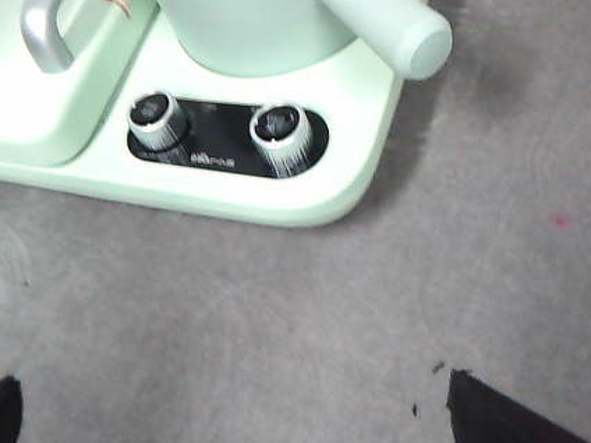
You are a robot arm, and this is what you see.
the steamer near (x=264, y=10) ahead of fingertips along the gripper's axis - 0.268 m
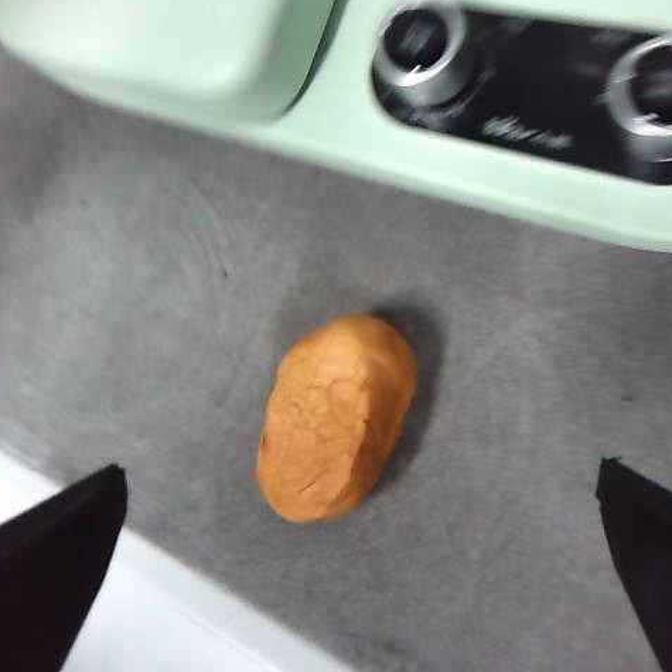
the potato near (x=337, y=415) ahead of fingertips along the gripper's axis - 0.117 m
